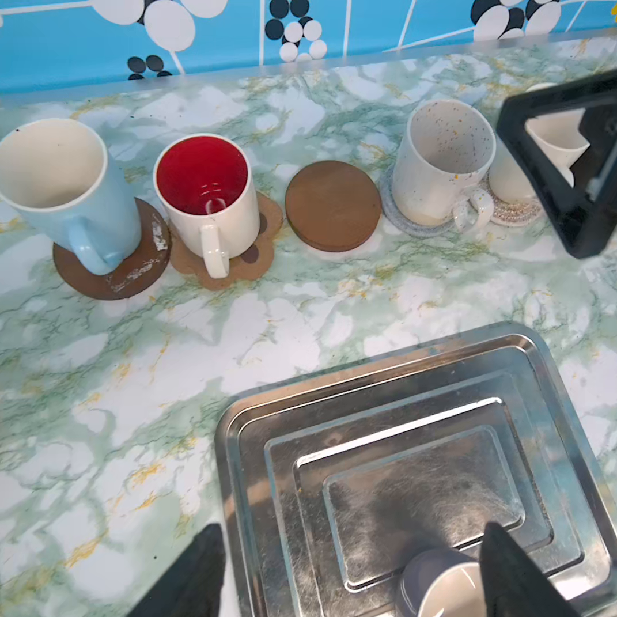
Q: Swiping the light blue cup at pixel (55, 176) toward the gripper: right or left, from the camera's view?
A: right
Q: Judging by the camera image, is 'the gripper is not to the left of the light blue cup' false or true?
A: true
